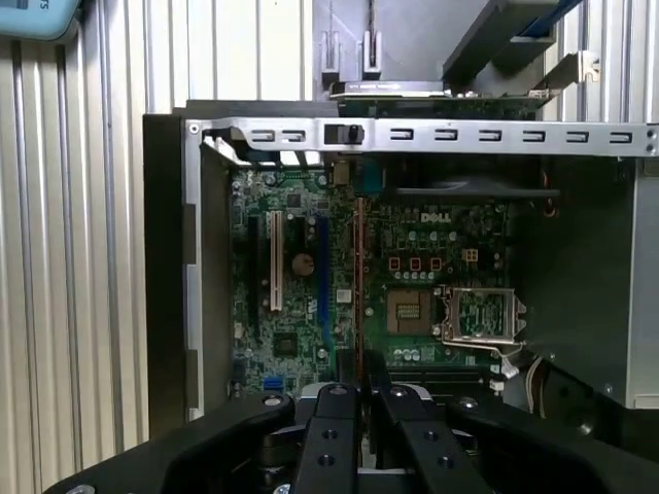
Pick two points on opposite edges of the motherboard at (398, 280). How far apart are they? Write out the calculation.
Physical span: about 24.8 cm
Edges: (232, 280), (508, 280)
Apparent span = 508 - 232 = 276 px
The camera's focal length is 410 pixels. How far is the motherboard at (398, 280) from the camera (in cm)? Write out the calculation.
Depth = focal length * physical span / apparent span = 410 * 24.8 / 276 = 36.8 cm
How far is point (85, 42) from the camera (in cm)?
36.2
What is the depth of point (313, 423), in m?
0.09
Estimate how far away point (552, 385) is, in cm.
38.1
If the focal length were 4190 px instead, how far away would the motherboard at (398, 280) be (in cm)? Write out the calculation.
Depth = focal length * physical span / apparent span = 4190 * 24.8 / 276 = 376.5 cm
